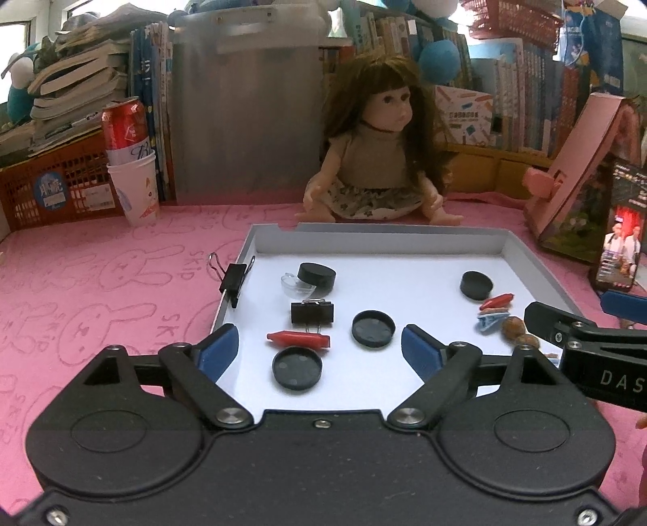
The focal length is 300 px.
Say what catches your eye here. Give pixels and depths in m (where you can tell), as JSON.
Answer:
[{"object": "binder clip", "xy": [233, 279], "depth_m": 0.229}, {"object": "paper cup", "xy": [128, 162], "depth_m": 0.333}, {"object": "doll", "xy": [378, 162], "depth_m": 0.380}, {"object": "clear cap", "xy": [292, 285]}, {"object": "orange crate", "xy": [53, 186]}, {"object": "shallow grey tray", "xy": [380, 239], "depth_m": 0.319}]

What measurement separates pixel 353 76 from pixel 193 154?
0.868 feet

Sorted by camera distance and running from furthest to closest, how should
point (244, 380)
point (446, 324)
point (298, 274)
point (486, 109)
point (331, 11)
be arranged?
point (486, 109) → point (331, 11) → point (298, 274) → point (446, 324) → point (244, 380)

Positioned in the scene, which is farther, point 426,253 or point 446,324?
point 426,253

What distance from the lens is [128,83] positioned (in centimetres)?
33.8

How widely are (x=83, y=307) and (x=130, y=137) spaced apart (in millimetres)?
223

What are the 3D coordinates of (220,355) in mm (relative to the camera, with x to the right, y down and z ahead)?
(-42, 42, 115)

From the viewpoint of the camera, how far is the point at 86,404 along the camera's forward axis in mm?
50

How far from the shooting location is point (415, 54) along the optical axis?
409 mm

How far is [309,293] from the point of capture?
255mm

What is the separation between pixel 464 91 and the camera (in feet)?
1.33

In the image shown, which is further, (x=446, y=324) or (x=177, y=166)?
(x=177, y=166)

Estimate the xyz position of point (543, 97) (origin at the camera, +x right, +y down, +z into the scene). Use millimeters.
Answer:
(450, -320, 429)

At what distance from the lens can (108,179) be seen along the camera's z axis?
0.40 metres

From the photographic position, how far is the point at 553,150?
1.622ft

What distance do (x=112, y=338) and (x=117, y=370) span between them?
18.0 cm

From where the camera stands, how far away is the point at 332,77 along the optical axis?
0.39m

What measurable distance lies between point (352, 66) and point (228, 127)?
0.679 ft
